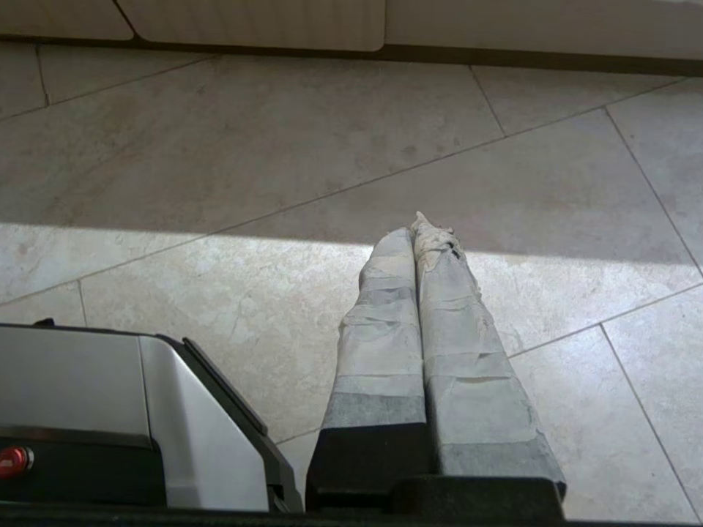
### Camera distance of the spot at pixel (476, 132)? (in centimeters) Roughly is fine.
80 centimeters

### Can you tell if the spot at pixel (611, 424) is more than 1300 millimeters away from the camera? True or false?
false

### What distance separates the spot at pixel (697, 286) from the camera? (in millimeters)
701 millimeters

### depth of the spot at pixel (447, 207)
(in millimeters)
757 millimeters

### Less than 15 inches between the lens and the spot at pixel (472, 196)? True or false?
false

